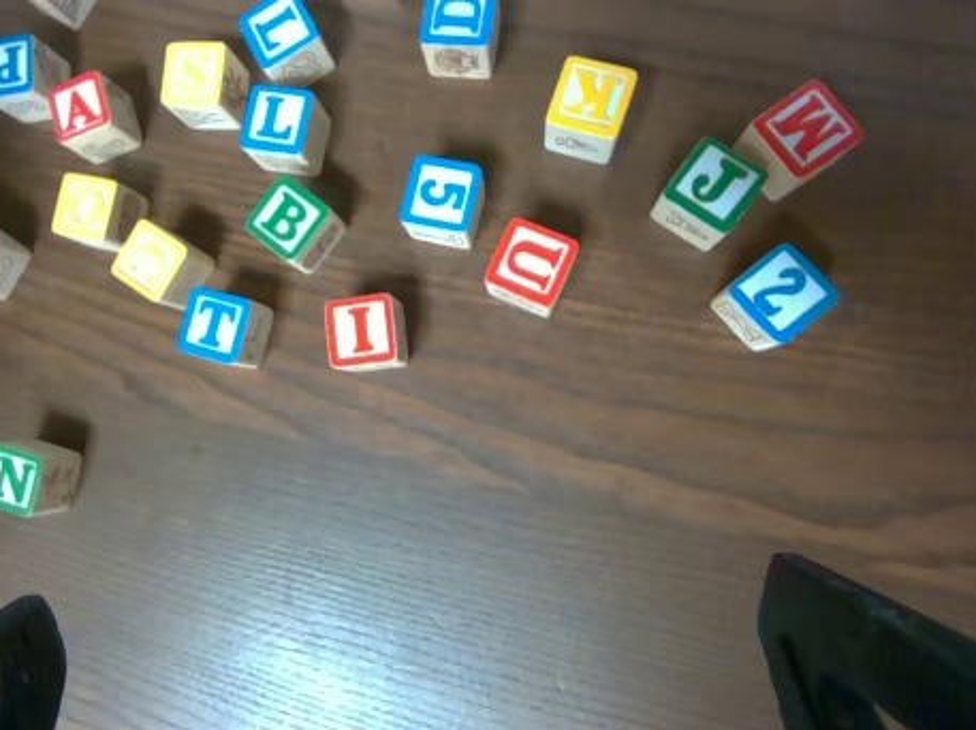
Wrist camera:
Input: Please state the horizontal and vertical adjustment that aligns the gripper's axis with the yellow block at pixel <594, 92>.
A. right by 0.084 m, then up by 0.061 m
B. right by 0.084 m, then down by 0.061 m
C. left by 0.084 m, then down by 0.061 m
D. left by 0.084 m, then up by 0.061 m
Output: A.
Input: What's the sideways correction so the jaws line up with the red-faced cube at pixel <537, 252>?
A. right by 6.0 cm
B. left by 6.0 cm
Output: A.
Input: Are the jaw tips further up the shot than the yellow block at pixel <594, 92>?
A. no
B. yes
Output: A.
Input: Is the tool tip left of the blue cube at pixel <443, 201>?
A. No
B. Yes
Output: B.
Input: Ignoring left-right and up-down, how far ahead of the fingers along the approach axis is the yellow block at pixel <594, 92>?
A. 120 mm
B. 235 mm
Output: B.
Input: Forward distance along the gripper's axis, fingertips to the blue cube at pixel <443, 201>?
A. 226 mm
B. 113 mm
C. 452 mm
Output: A.
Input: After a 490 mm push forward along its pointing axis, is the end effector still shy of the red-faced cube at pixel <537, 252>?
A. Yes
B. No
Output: B.
